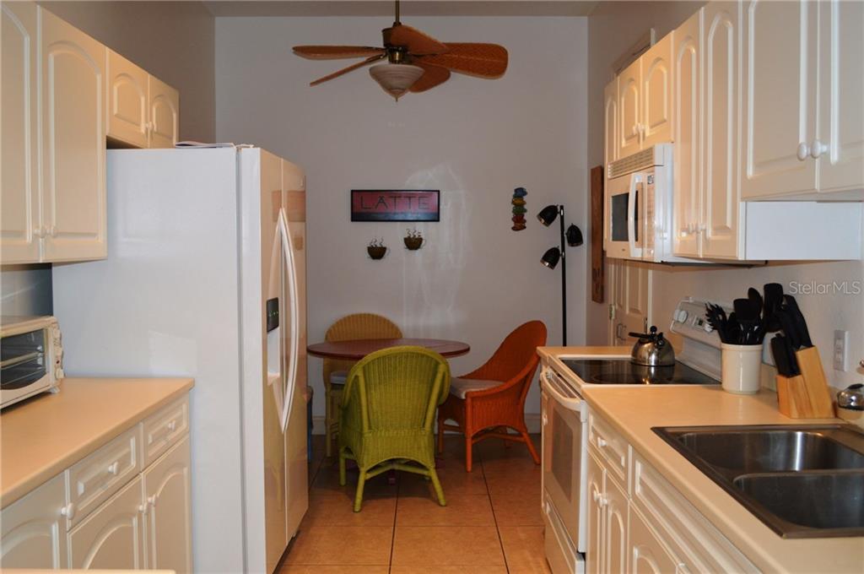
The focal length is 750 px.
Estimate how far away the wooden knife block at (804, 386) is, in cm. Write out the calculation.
Edge pixels: (805, 348), (805, 419)
True span ≈ 20.1 cm
Apparent span = 419 − 348 = 71 px
Distance = focal length × true span / apparent span = 750 × 20.1 / 71 = 212.3 cm
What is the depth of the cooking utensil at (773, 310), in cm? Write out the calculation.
Edge pixels: (773, 282), (773, 332)
True span ≈ 15.7 cm
Apparent span = 332 − 282 = 50 px
Distance = focal length × true span / apparent span = 750 × 15.7 / 50 = 235.5 cm
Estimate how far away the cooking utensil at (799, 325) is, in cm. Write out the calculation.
Edge pixels: (785, 294), (802, 349)
True span ≈ 17.0 cm
Apparent span = √((802 − 785)² + (349 − 294)²) = 58 px
Distance = focal length × true span / apparent span = 750 × 17.0 / 58 = 219.8 cm
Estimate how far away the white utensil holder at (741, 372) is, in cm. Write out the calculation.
Edge pixels: (741, 345), (741, 394)
True span ≈ 16.3 cm
Apparent span = 394 − 345 = 49 px
Distance = focal length × true span / apparent span = 750 × 16.3 / 49 = 249.5 cm
